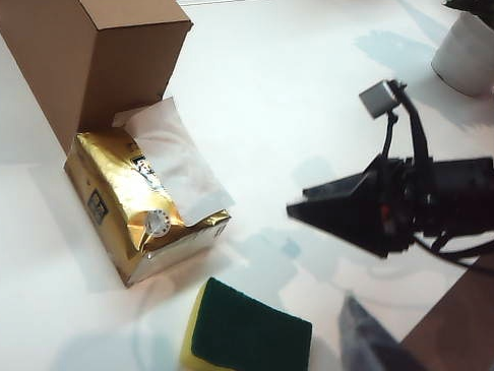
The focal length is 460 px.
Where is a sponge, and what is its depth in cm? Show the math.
Pixel: (257, 330)
Edge pixels: (187, 324), (311, 324)
Span in the image = 311 − 187 = 124 px
Actual span ≈ 11.2 cm
Depth = focal length × actual span / span in the image = 460 × 11.2 / 124 = 41.5 cm
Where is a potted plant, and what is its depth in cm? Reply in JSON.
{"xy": [481, 35], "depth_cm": 81.4}
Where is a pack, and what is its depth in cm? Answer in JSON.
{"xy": [140, 204], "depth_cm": 39.3}
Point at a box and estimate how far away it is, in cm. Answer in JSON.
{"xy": [84, 6], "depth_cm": 36.1}
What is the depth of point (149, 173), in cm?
41.4
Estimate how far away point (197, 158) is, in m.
0.462
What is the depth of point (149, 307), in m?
0.401
